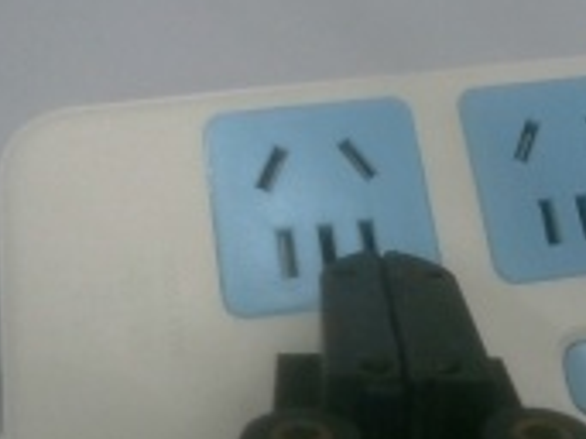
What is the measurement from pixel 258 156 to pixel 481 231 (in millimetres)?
37

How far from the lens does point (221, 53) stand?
16.2 centimetres

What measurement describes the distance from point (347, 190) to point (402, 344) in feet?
0.141

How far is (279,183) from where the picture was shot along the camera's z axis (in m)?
0.119

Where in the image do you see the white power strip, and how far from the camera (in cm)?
(515, 258), 11.5 cm

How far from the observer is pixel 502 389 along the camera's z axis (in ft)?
0.249

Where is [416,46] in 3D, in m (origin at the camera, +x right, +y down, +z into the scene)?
(0.027, -0.037, 0.164)

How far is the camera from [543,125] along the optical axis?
124mm

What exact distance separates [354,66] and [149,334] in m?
0.080

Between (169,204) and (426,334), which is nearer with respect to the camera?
(426,334)

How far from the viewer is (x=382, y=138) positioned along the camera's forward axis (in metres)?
0.122

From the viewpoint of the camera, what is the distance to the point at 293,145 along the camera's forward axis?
121mm

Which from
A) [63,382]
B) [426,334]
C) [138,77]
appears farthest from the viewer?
[138,77]

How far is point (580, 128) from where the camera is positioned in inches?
4.86

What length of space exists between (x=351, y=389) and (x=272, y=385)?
0.092 ft

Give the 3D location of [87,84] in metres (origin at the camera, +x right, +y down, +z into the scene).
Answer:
(-0.043, -0.028, 0.159)

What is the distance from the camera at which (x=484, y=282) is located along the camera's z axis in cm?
11.4
